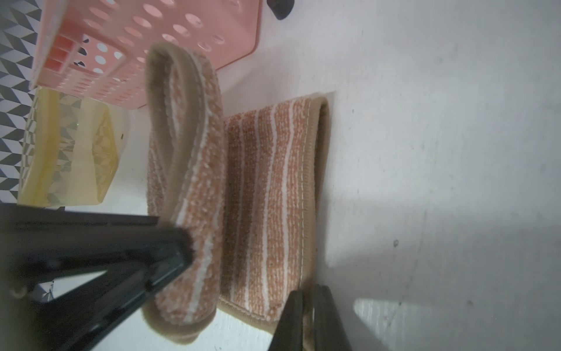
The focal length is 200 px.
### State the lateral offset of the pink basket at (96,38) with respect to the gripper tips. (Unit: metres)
Left 0.126 m

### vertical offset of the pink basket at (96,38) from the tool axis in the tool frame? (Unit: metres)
Up 0.107 m

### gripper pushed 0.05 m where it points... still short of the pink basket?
Yes

